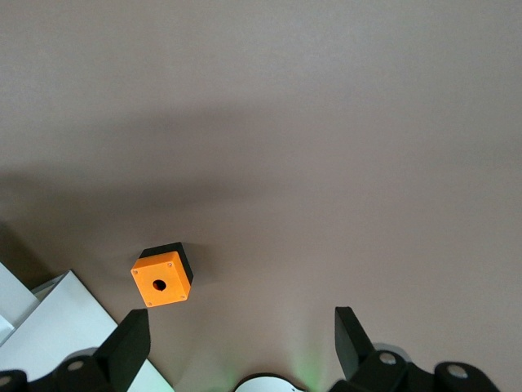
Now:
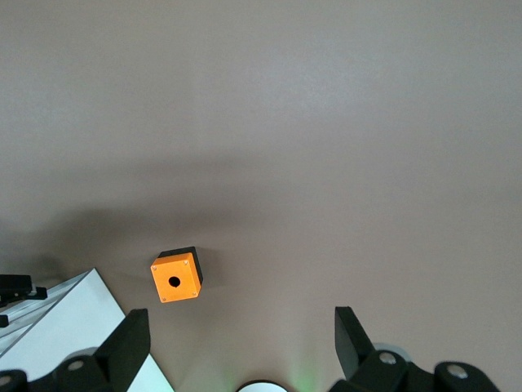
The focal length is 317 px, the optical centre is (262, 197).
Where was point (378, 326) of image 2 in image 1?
[388, 315]
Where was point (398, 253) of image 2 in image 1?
[411, 239]
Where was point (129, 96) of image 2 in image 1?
[84, 69]
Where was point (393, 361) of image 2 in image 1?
on the gripper
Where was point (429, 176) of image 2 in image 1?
[450, 152]
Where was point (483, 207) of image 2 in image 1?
[511, 184]
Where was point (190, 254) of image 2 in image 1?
[175, 253]
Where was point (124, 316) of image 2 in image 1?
[110, 318]
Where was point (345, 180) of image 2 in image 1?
[351, 161]
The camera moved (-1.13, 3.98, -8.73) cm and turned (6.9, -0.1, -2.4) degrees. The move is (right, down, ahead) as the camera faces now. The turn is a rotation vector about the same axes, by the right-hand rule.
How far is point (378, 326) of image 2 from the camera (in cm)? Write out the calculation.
Match in image 1: (388, 315)
Lens distortion: small
Corrected for the turn = (388, 315) rotated by (-6.9, 0.1, 2.4) degrees = (390, 366)
Shift in y = 366 - 326 = 40 px
Pixels from centre = 366 - 197 = 169 px
Depth = (focal length * move down - pixels from centre * move ahead) / shift = (317 * 3.98 - 169 * (-8.73)) / 40 = (1261.66 - (-1475.37)) / 40 = 2737.03 / 40 = 68.4 cm
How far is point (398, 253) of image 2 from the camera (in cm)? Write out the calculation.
Match in image 1: (411, 239)
Lens distortion: small
Corrected for the turn = (411, 239) rotated by (-6.9, 0.1, 2.4) degrees = (413, 285)
Shift in y = 285 - 253 = 32 px
Pixels from centre = 285 - 197 = 88 px
Depth = (focal length * move down - pixels from centre * move ahead) / shift = (317 * 3.98 - 88 * (-8.73)) / 32 = (1261.66 - (-768.24)) / 32 = 2029.9 / 32 = 63.4 cm
